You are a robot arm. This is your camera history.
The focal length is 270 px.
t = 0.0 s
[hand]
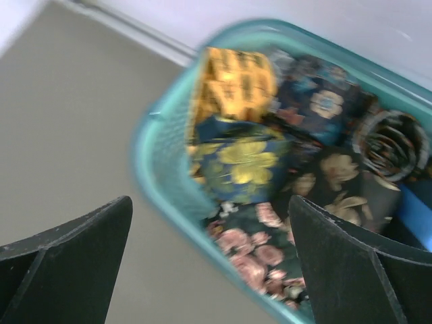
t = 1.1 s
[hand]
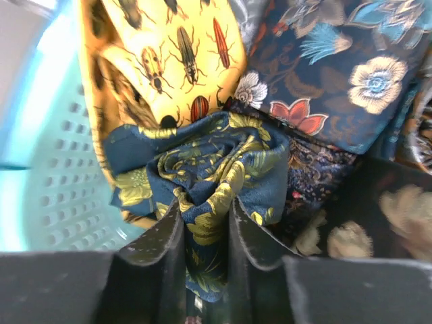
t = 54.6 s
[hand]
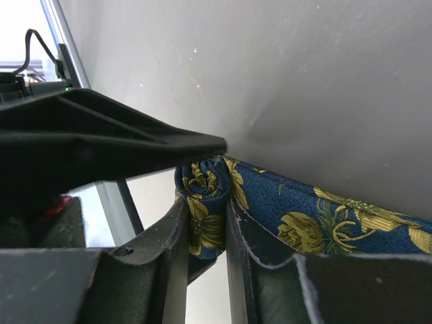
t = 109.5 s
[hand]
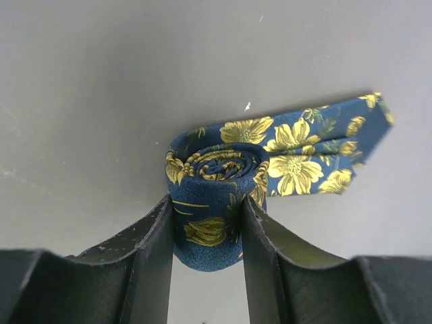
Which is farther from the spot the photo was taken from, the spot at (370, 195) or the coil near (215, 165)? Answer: the spot at (370, 195)
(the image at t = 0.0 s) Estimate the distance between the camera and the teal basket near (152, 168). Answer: Approximately 0.285 meters.
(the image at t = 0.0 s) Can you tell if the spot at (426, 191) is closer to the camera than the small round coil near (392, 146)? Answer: yes
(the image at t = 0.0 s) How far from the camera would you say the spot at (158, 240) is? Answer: Roughly 0.352 meters.
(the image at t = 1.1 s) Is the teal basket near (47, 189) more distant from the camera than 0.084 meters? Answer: yes
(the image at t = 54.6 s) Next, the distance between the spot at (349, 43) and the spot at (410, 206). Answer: Estimated: 0.057 meters.
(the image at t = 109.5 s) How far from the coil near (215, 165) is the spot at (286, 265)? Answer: Looks like 0.096 meters.
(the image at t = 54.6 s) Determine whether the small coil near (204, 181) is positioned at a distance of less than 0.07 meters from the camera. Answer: no
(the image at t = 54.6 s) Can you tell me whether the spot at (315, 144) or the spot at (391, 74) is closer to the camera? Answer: The nearer one is the spot at (391, 74).
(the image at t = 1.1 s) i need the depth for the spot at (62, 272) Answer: The depth is 0.032 meters.
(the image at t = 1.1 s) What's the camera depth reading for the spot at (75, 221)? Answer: I'd estimate 0.166 meters.
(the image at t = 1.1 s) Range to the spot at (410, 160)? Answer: Looks like 0.143 meters.
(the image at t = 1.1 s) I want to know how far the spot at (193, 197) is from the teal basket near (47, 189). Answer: Best guess: 0.090 meters.
